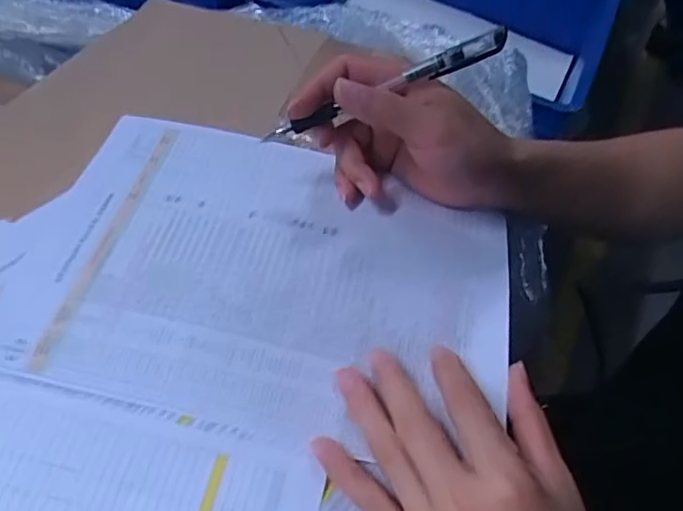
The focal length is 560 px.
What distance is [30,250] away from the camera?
33.9cm

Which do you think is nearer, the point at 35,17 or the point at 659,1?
the point at 35,17

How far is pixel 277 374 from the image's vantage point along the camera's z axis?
31.2 centimetres

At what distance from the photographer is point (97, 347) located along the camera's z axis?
12.12 inches

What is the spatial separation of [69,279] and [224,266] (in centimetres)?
9.1

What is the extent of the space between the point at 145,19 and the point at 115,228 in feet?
0.975

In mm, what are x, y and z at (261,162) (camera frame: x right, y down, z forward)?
(-58, -67, 400)

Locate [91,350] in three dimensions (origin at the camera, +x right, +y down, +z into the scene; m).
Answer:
(-0.138, 0.052, 0.307)

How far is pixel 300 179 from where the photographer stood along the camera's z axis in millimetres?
391

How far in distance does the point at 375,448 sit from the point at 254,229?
0.524 feet

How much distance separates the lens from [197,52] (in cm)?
61.4

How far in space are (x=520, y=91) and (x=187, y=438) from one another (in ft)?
1.224

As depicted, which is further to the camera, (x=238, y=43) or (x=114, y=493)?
(x=238, y=43)

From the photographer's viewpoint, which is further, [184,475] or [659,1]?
[659,1]

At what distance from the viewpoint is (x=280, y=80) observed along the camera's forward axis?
701mm

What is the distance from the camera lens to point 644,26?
1.925m

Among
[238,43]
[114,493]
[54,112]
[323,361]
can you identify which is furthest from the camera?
[54,112]

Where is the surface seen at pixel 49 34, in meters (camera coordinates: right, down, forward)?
(-0.334, -0.253, 0.636)

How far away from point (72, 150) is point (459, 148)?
1.982 ft

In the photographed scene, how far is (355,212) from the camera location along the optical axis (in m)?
0.379

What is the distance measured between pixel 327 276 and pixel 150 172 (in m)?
0.146

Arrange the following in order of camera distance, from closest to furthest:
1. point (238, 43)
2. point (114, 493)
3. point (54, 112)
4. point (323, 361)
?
point (114, 493) → point (323, 361) → point (238, 43) → point (54, 112)

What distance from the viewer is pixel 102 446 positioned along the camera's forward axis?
0.281m
